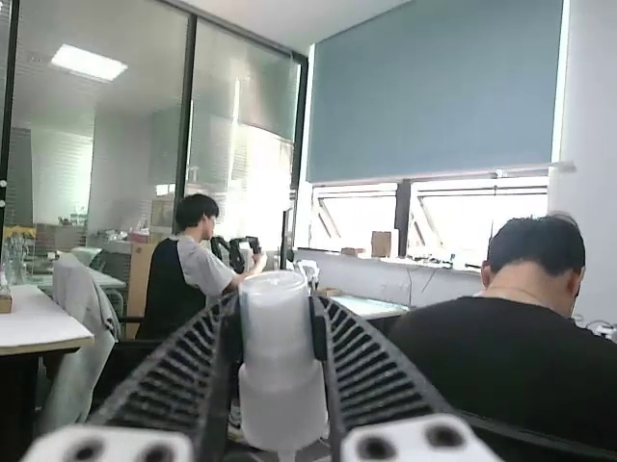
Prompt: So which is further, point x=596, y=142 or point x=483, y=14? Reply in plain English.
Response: Seen from the camera, of point x=596, y=142 and point x=483, y=14 the further one is point x=483, y=14.

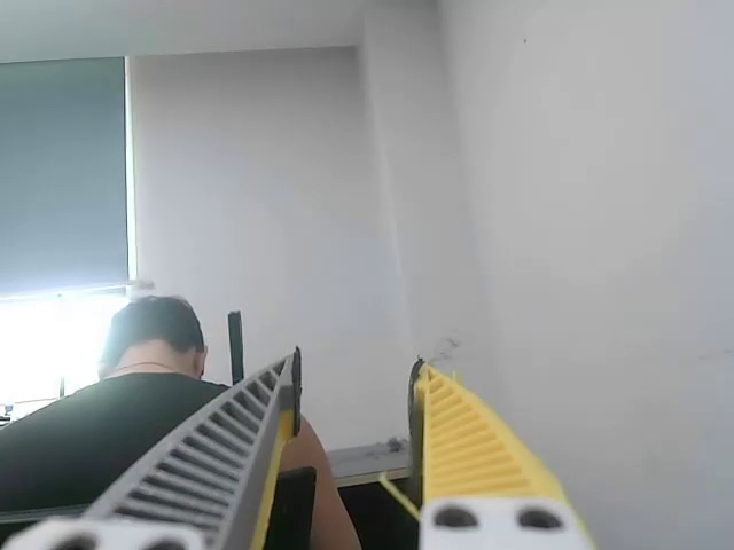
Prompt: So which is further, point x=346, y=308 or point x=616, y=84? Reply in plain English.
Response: Seen from the camera, of point x=346, y=308 and point x=616, y=84 the further one is point x=346, y=308.

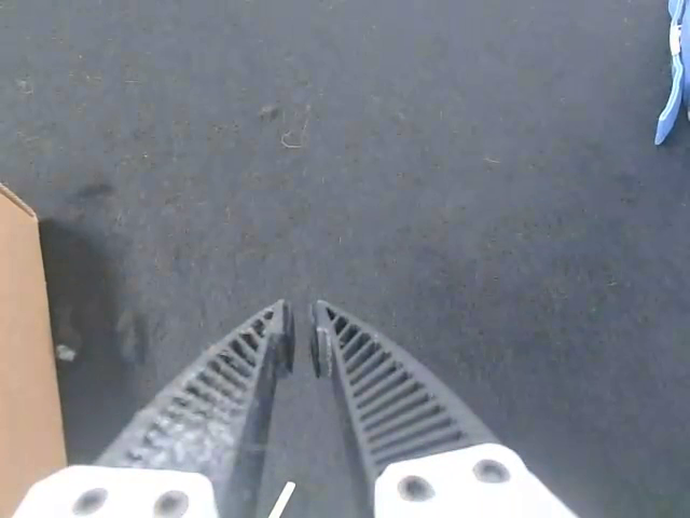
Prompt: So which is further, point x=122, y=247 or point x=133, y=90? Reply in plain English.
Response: Seen from the camera, of point x=122, y=247 and point x=133, y=90 the further one is point x=133, y=90.

